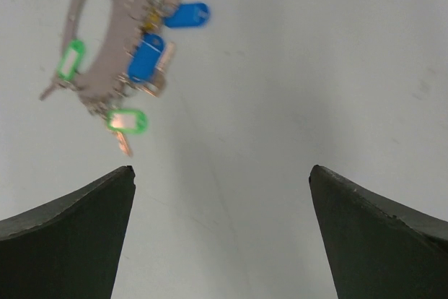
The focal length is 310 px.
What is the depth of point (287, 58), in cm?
24.9
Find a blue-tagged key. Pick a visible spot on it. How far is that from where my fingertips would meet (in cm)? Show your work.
Where the fingertips would meet: at (222, 174), depth ≈ 14.9 cm
Blue-tagged key: at (192, 14), depth ≈ 28.1 cm
Forward = object depth − fingertip depth = 28.1 − 14.9 = 13.2 cm
Right of the fingertips ≈ -2.8 cm
Down from the fingertips ≈ -12.9 cm
Distance = √(forward² + right² + down²) = √(13.2² + (-2.8)² + (-12.9)²) = 18.7 cm
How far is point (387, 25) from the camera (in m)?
0.221
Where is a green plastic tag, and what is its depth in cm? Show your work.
Location: (75, 52)
Edges: (62, 78), (80, 41)
Apparent span = √((80 − 62)² + (78 − 41)²) = 41 px
Actual span ≈ 4.7 cm
Distance from the camera = focal length × actual span / apparent span = 310 × 4.7 / 41 = 35.5 cm
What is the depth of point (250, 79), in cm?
26.1
